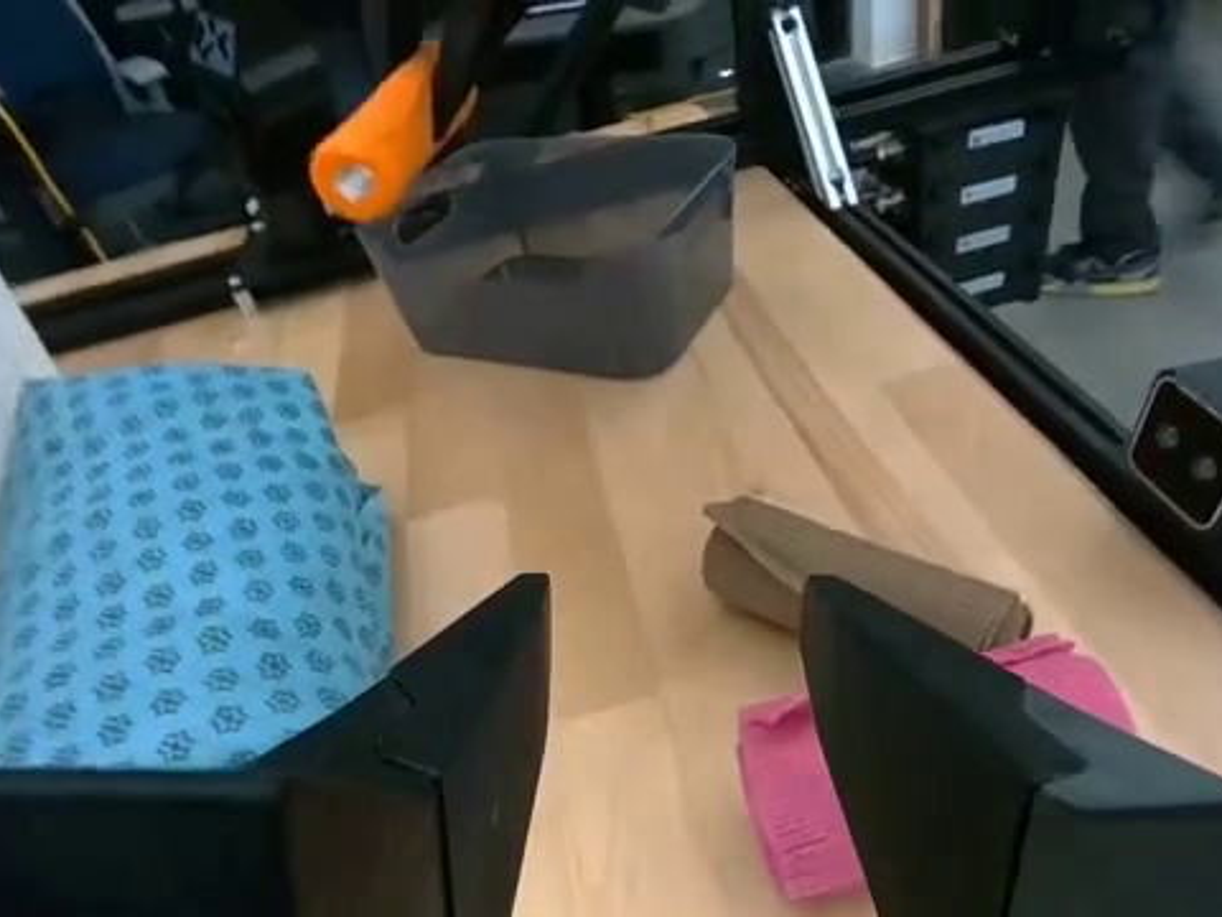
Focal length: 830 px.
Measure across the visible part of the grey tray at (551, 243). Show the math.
True span ≈ 17.4 cm
Edge pixels: (544, 138), (544, 368)
Span in pixels = 368 − 138 = 230 px
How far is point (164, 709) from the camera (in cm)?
28.8
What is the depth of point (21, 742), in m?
0.288
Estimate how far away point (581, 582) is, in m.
0.407
